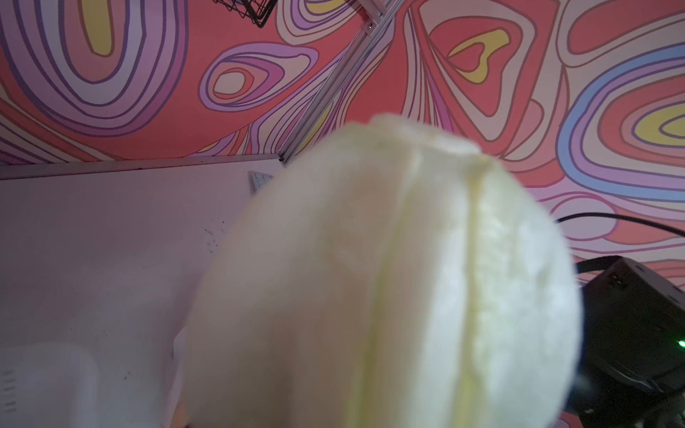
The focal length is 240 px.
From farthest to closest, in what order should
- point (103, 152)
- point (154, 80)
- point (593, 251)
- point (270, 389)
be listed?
point (593, 251) → point (103, 152) → point (154, 80) → point (270, 389)

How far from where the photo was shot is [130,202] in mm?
414

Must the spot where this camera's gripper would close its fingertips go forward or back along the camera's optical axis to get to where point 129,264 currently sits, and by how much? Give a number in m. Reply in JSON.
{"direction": "forward", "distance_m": 0.271}

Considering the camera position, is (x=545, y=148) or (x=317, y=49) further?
(x=317, y=49)

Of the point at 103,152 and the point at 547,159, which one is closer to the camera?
the point at 103,152

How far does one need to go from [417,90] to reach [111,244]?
64.7 centimetres

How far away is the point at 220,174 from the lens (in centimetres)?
57.0

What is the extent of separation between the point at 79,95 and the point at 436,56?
0.641 metres

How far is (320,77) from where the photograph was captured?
0.636 m

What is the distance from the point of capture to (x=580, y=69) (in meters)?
0.420

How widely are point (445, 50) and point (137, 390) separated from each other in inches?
29.76

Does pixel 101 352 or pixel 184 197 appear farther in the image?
pixel 184 197

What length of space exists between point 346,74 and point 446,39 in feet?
0.816

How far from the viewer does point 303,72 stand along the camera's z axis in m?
0.589

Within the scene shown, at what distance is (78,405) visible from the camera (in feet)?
0.667

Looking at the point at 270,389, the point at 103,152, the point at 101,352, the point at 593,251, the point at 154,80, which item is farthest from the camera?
the point at 593,251

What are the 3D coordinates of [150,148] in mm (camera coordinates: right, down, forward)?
(-392, -116, 481)

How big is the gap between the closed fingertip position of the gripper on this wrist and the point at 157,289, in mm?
404

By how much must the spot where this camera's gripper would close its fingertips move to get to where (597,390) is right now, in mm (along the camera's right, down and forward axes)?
(182, 70, 77)

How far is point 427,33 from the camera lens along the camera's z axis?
53.4cm

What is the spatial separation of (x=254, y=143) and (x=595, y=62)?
74.2 cm

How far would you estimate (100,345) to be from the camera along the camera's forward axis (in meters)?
0.300

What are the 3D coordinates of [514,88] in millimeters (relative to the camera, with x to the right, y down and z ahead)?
(336, -225, 472)

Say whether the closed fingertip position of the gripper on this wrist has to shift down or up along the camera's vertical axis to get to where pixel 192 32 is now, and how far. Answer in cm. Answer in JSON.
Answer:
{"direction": "up", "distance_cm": 31.3}

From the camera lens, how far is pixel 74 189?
0.372m

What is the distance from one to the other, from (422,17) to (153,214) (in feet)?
2.190

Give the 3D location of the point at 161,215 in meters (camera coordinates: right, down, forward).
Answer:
(-0.334, 0.008, 0.434)
